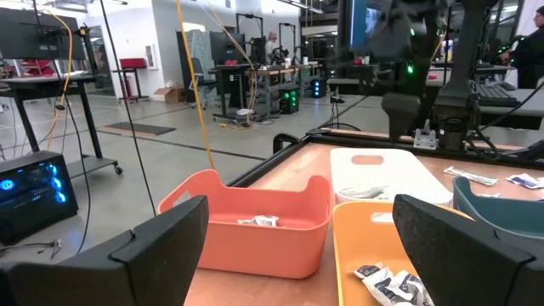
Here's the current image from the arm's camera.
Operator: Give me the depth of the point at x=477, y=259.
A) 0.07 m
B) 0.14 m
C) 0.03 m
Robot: A) 0.07 m
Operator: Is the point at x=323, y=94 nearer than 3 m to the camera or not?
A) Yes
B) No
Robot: B) No
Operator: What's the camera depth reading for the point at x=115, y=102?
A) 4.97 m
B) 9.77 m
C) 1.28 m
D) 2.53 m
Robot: A) 4.97 m
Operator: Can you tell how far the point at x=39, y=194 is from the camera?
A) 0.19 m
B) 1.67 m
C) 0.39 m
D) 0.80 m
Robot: B) 1.67 m
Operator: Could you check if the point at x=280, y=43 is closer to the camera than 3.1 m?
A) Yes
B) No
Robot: B) No
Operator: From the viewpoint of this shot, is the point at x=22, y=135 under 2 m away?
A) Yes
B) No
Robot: B) No
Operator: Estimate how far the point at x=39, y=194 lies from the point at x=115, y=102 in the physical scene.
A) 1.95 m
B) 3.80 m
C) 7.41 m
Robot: B) 3.80 m
